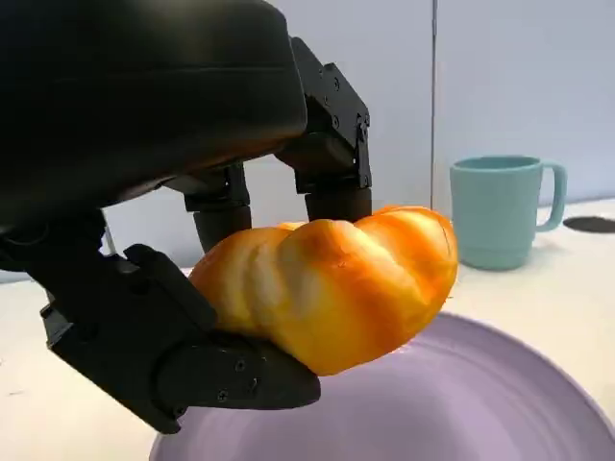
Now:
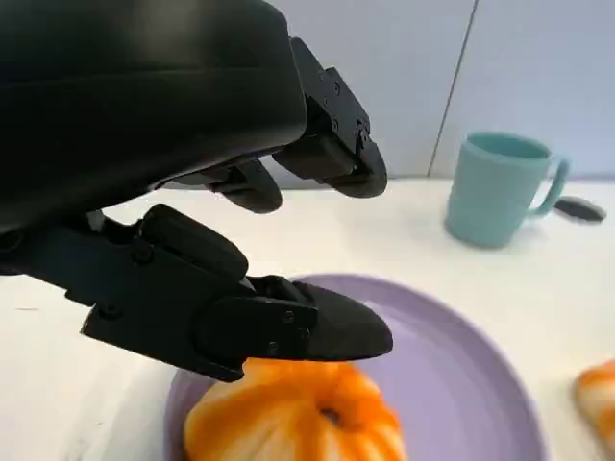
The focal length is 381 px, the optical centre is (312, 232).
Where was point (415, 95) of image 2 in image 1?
[399, 144]
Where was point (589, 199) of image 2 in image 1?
[601, 214]
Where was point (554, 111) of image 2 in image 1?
[538, 138]
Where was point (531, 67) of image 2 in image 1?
[502, 101]
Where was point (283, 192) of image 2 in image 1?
hidden
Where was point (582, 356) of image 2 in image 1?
out of view
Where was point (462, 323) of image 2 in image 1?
[490, 331]
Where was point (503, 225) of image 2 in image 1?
[514, 241]
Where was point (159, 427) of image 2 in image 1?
out of view
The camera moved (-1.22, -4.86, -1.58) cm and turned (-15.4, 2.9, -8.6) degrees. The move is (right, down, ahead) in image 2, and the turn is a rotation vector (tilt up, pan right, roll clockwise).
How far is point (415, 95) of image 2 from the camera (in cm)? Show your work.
Match in image 1: (399, 144)
Lens distortion: small
Without the rotation = (399, 144) rotated by (15.4, -2.9, 8.6) degrees = (408, 43)
Disparity in y = 43 - 95 = -52 px
Pixels from centre = 43 - 232 = -189 px
Depth = (focal length · move down - pixels from centre · move ahead) / disparity = (381 · (-4.86) - (-189) · (-1.58)) / (-52) = (-1851.66 - 298.62) / (-52) = -2150.28 / (-52) = 41.4 cm
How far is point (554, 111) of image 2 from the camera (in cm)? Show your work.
Match in image 1: (538, 138)
Lens distortion: small
Without the rotation = (538, 138) rotated by (15.4, -2.9, 8.6) degrees = (553, 62)
Disparity in y = 62 - 111 = -49 px
Pixels from centre = 62 - 232 = -170 px
Depth = (focal length · move down - pixels from centre · move ahead) / disparity = (381 · (-4.86) - (-170) · (-1.58)) / (-49) = (-1851.66 - 268.6) / (-49) = -2120.26 / (-49) = 43.3 cm
